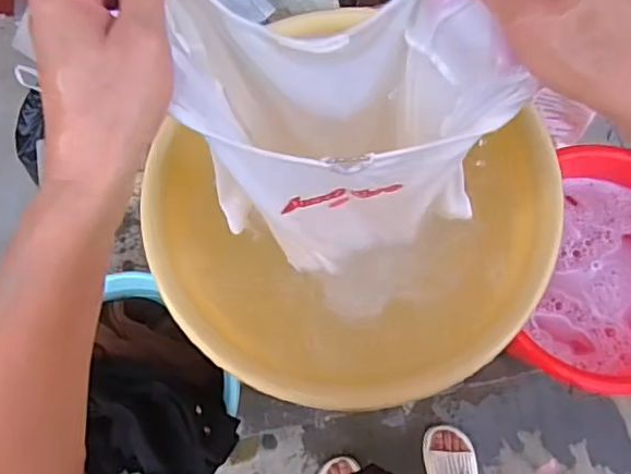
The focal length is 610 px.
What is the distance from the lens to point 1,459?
12.07 inches

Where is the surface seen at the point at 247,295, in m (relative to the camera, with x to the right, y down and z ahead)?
(-0.066, 0.057, 0.597)

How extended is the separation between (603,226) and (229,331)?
624 millimetres

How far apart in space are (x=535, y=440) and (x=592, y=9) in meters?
1.357

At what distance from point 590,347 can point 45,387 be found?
2.539 ft

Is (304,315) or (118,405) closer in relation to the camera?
(304,315)

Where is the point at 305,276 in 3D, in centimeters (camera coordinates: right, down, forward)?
(-1.0, 3.9, 61.2)

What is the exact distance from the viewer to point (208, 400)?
3.088 ft

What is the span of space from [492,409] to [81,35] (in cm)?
139.7

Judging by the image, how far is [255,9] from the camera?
4.466 ft

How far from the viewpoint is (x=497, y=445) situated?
1.456m

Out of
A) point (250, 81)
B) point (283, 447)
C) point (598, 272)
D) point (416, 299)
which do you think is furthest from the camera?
point (283, 447)

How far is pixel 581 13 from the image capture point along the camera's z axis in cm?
28.7

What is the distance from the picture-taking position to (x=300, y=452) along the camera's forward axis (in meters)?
1.463

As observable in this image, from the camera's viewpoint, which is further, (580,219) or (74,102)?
(580,219)

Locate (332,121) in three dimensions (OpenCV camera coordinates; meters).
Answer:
(0.014, -0.095, 0.499)

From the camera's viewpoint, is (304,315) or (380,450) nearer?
(304,315)

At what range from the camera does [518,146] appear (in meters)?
0.600

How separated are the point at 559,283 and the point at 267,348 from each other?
0.505m

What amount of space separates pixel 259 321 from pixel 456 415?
39.43 inches

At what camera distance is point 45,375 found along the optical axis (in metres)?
0.309

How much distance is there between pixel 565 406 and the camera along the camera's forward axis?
1.462 meters

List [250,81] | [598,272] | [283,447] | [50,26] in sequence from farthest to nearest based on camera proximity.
[283,447]
[598,272]
[250,81]
[50,26]
